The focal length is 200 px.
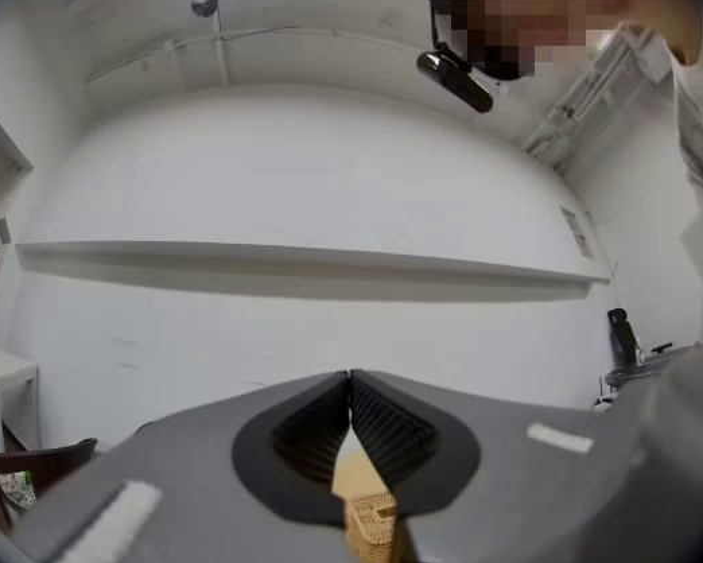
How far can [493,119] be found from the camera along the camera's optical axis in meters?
1.440

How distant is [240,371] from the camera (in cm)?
66.2

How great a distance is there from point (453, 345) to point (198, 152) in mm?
1587

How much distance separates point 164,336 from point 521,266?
5.696ft

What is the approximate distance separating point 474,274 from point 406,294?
0.434 metres

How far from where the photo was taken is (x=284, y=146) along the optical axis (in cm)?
88.7

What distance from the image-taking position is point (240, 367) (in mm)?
667

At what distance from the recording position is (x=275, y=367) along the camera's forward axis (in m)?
0.697

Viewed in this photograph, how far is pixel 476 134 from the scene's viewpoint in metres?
1.457

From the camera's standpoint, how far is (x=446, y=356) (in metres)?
0.848

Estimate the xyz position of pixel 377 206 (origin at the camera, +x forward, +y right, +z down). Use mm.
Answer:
(847, 116, -325)

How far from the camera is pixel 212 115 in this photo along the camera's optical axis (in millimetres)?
910

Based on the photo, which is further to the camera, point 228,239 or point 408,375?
point 408,375

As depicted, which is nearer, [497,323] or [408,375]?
[408,375]

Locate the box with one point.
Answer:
[371, 530]

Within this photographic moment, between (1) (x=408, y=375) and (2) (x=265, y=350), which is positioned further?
(1) (x=408, y=375)

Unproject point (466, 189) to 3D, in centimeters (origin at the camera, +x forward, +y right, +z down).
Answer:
(105.2, 68.6, -53.9)

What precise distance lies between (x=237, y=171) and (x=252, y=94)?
935 millimetres
